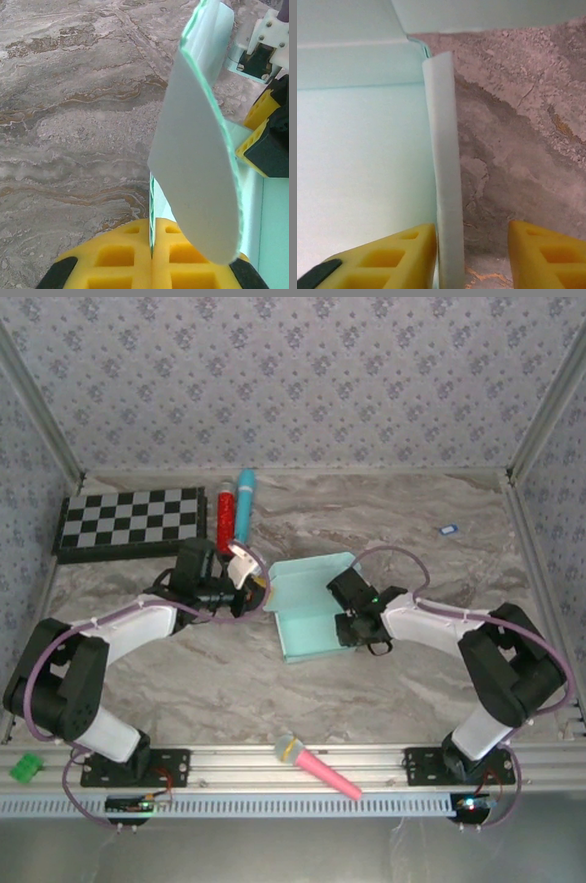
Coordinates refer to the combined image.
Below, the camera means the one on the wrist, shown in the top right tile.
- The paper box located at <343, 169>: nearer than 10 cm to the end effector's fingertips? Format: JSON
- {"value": true}
